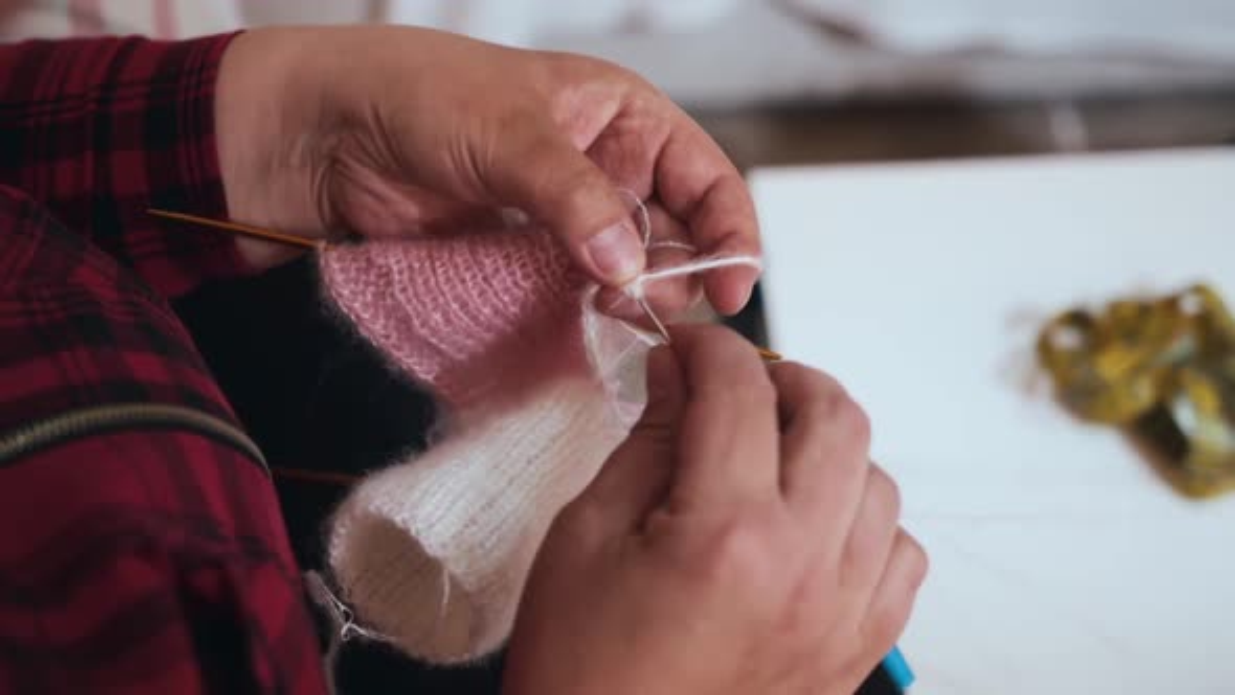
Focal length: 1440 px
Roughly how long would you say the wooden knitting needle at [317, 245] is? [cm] 18.9 cm
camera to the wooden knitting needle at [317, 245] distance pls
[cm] 42.2 cm
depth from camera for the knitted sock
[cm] 40.1 cm
